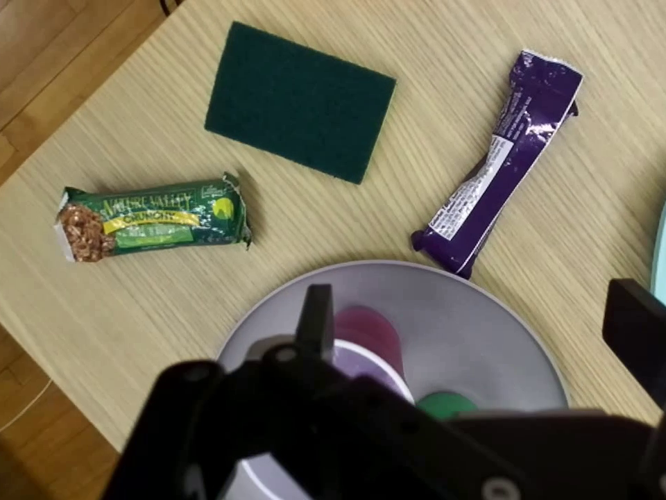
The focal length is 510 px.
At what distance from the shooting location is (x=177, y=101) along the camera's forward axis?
355 millimetres

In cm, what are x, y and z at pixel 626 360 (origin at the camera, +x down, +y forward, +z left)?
(3.2, 14.2, -8.6)

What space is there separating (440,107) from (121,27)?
1090 mm

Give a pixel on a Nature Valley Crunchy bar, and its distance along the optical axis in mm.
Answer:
(155, 221), 346 mm

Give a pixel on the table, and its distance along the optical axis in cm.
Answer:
(609, 201), 31.6 cm

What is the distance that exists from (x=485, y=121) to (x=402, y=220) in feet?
0.28

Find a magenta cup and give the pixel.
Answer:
[363,330]

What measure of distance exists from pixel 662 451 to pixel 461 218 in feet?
0.80

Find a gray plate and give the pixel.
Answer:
(460, 326)

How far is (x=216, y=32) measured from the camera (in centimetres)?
34.3

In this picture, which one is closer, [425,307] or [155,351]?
[425,307]

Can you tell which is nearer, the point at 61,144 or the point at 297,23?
the point at 297,23

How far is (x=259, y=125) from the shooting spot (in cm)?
32.9

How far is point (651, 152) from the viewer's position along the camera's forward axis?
0.31 meters

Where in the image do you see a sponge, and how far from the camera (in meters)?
(301, 103), 0.322 meters

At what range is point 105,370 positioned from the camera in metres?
0.40

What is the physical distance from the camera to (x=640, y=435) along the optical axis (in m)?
0.09

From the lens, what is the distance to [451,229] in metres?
0.32

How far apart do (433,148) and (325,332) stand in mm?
226

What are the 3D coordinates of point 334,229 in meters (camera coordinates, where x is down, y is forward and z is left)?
(-0.014, 0.352, -0.002)

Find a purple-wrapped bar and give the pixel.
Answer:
(515, 153)

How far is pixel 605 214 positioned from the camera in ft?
1.04

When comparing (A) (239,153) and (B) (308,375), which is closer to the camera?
(B) (308,375)
